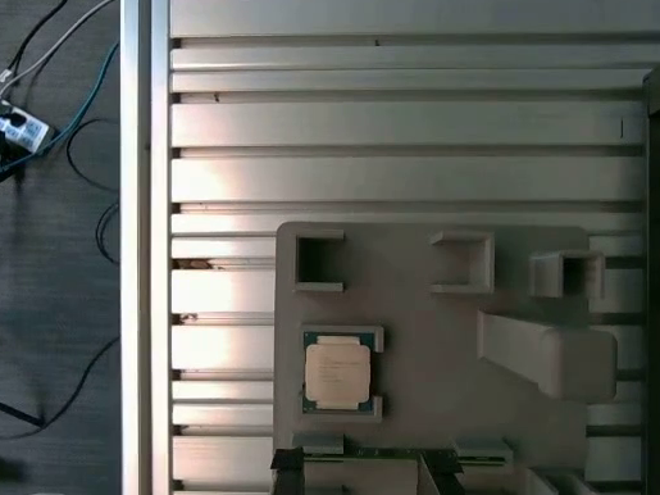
Query: So how far away from us is point <59, 382> in this picture? (Unit: metres) A rough figure will do.
Result: ~1.18 meters
Query: What's the depth to point <214, 254>? (Unit: metres) A rough figure will do.
Result: ~0.36 meters
Query: Can you see whether point <509, 472> or point <274, 59> is farther from the camera?
Result: point <274, 59>
Query: What's the distance to point <351, 268> from the camera position? (Unit: metres) A rough figure will do.
Result: ~0.35 meters
Query: How much distance lies between point <214, 254> and point <544, 284>, point to point? (Unit: metres) A rough figure will do.
Result: ~0.23 meters
Query: 0.54 meters: is point <544, 284> farther than that from the camera?
Result: no
Query: What distance separates point <451, 10> from the camera? (Unit: metres) A rough figure will do.
Result: ~0.37 meters
